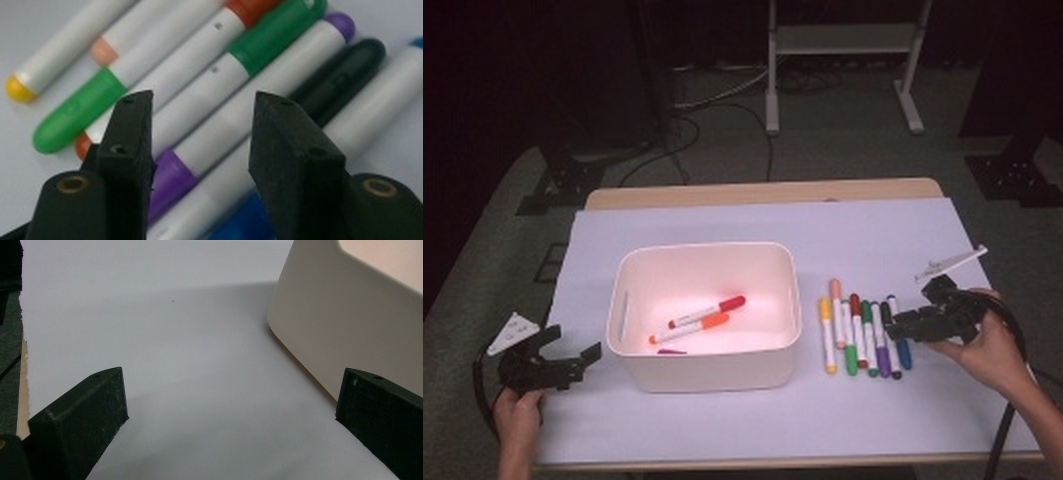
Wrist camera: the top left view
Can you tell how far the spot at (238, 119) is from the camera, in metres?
0.156m
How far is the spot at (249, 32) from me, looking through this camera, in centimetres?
16.4cm
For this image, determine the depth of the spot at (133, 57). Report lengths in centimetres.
16.6cm
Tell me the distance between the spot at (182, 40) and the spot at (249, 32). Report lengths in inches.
1.1in
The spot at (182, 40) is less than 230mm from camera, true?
yes
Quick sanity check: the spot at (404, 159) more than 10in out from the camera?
no
